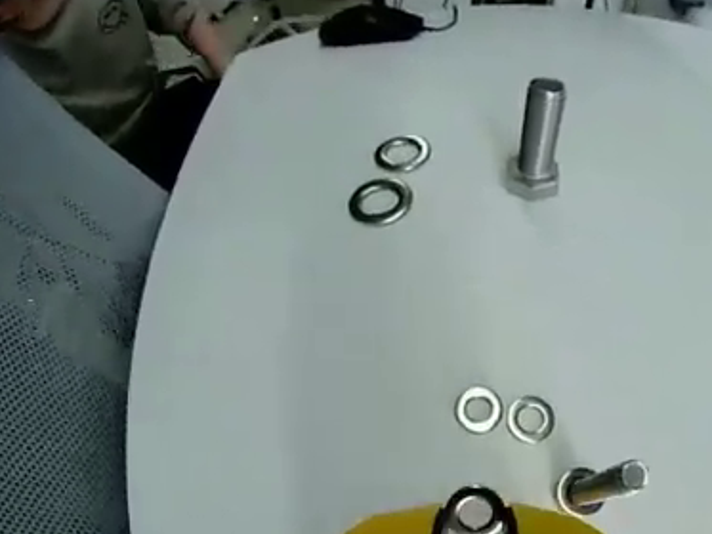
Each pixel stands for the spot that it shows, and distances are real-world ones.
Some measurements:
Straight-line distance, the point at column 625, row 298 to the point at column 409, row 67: 27 centimetres.
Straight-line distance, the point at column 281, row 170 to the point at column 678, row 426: 27 centimetres.
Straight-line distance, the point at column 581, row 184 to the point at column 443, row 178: 8 centimetres.
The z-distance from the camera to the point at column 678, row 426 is 12 centimetres.
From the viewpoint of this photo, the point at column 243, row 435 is 17 centimetres away.
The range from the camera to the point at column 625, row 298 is 16 centimetres.
